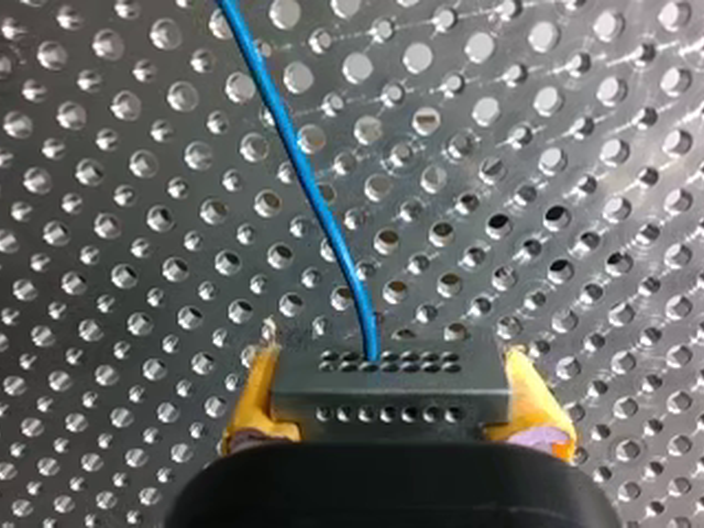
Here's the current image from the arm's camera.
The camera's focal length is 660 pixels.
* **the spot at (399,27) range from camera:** 0.214 metres
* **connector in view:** true
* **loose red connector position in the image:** not visible
